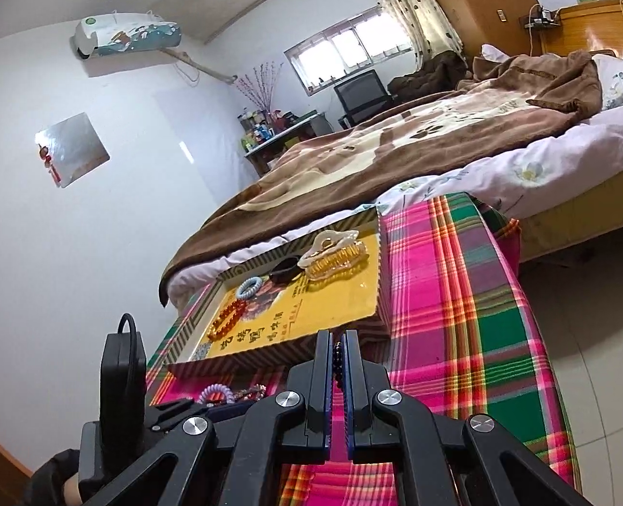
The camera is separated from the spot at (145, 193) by 1.62 m.
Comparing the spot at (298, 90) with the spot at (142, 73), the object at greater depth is the spot at (298, 90).
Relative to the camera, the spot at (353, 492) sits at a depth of 0.15 m.
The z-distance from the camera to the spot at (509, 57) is 1.24 m.
